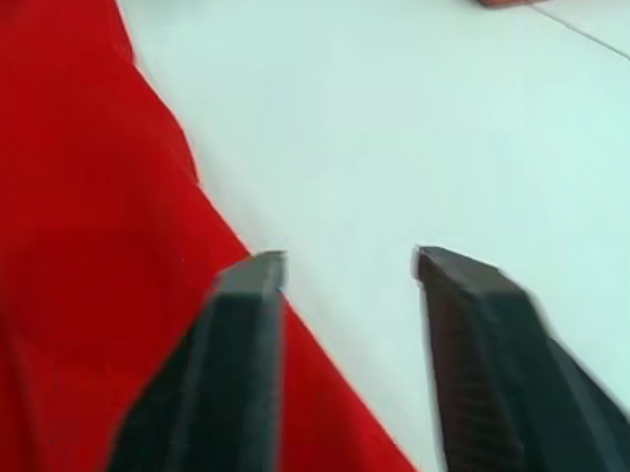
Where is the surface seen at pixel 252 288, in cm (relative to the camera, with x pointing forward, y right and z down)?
(7.8, -0.8, 0.6)

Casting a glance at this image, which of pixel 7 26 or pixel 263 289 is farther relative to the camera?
pixel 7 26

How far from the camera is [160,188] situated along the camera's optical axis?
0.166 m

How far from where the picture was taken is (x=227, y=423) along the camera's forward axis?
2.49 inches

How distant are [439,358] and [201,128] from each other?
148mm

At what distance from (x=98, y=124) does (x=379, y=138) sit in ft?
0.296

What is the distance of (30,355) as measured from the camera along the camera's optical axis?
143 millimetres

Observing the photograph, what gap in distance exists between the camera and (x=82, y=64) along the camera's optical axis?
0.674 feet

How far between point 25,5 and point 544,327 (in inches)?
8.53

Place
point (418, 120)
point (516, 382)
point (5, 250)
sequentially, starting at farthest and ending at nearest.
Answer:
point (418, 120) > point (5, 250) > point (516, 382)

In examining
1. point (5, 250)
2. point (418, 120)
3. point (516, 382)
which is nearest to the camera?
point (516, 382)

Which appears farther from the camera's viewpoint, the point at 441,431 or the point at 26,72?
the point at 26,72

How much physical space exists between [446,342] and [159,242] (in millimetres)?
93

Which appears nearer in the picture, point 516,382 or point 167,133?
point 516,382

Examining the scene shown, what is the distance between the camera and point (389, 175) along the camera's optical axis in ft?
0.668

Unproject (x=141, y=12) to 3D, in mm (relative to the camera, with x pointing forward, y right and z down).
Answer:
(263, -73, -94)

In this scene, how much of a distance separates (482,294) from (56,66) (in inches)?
6.94

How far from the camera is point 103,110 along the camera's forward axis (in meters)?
0.192

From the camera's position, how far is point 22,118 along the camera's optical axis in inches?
7.56

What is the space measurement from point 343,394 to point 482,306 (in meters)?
0.058

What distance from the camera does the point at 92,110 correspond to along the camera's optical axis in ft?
0.633

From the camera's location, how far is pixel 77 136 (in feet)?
0.614

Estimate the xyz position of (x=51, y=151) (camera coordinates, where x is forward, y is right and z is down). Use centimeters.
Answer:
(18.4, -7.7, -2.5)
